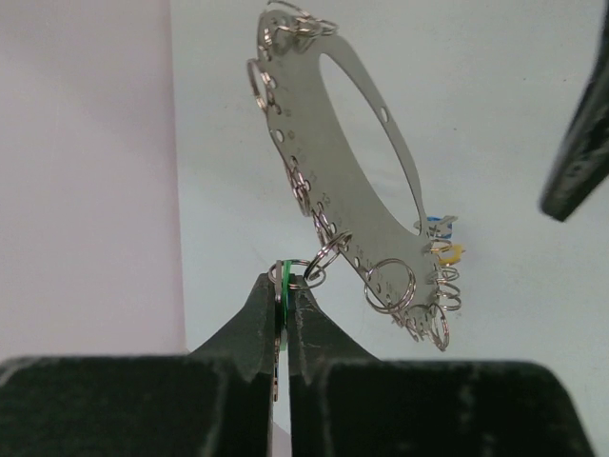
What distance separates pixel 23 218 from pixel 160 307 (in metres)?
0.298

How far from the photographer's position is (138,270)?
0.712 m

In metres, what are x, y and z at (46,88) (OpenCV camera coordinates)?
(-0.341, -0.185, 0.524)

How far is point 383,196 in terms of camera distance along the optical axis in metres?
0.441

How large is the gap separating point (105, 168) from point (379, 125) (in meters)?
0.427

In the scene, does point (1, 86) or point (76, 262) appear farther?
point (76, 262)

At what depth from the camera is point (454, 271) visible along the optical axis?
40.6cm

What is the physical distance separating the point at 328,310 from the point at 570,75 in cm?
35.8

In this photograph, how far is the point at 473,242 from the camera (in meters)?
0.388

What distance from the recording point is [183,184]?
2.287 ft

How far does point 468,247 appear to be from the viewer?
0.392 metres

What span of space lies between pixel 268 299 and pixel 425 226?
0.325 m

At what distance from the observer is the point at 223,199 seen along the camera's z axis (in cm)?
63.3

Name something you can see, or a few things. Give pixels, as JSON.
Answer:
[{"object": "green-headed key", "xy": [286, 272]}, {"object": "keyring", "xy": [409, 287]}]

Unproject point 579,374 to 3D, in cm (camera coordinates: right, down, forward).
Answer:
(23.3, 12.4, 35.4)

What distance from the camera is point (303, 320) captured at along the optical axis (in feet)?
0.319

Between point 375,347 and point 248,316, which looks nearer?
point 248,316

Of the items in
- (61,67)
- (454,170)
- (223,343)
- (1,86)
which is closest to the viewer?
(223,343)
